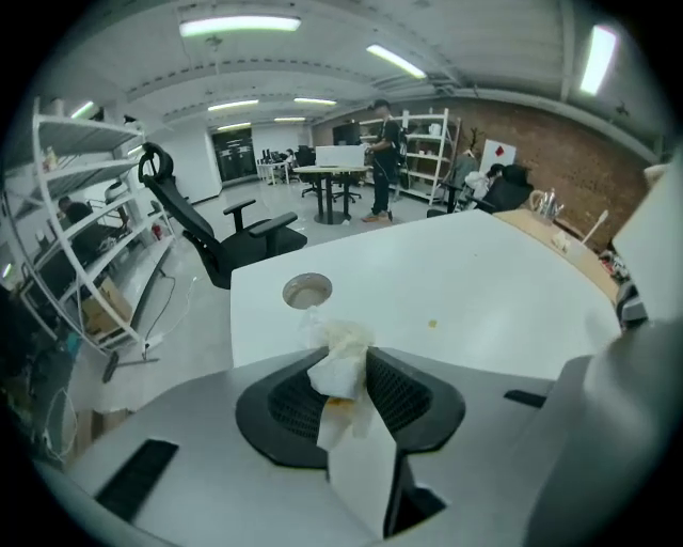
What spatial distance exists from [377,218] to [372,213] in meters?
0.234

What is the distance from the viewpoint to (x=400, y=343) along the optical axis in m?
0.135

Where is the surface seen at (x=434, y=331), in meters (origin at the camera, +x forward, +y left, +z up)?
(0.142, -0.087, -0.059)

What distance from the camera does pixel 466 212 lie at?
18.20 inches

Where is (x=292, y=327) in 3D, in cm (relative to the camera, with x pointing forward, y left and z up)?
(14.7, 5.1, -5.4)

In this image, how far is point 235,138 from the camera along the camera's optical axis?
4.250 meters

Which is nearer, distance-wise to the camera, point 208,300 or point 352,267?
point 352,267

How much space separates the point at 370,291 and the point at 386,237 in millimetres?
140

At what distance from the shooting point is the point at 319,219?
2.294 m

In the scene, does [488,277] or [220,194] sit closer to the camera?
[488,277]

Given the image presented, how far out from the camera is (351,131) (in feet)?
10.149

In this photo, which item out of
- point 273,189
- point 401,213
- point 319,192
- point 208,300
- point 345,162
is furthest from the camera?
point 273,189

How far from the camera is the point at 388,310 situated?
0.164 m

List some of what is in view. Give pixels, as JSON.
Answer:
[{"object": "black office chair", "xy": [208, 229]}, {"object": "crumpled white tissue", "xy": [338, 364]}]

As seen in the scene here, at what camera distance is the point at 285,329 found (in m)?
0.144

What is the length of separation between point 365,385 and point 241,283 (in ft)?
0.619

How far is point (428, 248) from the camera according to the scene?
26.1 cm

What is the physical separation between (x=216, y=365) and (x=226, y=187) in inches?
282.04
